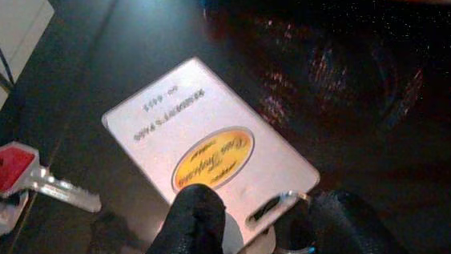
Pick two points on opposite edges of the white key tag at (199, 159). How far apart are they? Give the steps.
True span ≈ 5.9 cm
Opposite edges: (163, 196), (251, 108)
Apparent span = sqrt((251 - 163)^2 + (196 - 108)^2) = 124 px
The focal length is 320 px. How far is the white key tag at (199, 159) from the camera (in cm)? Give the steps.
Depth = focal length * true span / apparent span = 320 * 5.9 / 124 = 15.2 cm
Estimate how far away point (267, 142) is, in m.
0.142
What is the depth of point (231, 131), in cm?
14.5
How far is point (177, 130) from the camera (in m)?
0.150
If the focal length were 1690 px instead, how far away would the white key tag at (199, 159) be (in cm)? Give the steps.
Depth = focal length * true span / apparent span = 1690 * 5.9 / 124 = 80.4 cm
